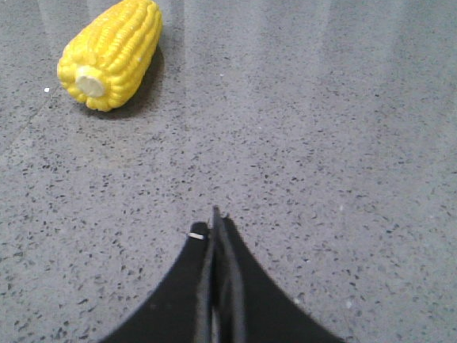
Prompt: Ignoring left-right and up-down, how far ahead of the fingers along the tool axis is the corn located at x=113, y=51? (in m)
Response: 0.147

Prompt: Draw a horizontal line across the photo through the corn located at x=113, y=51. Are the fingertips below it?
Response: yes

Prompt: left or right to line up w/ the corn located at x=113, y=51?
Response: left

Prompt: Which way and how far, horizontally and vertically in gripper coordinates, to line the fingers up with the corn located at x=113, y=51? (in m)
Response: 0.062 left, then 0.039 up

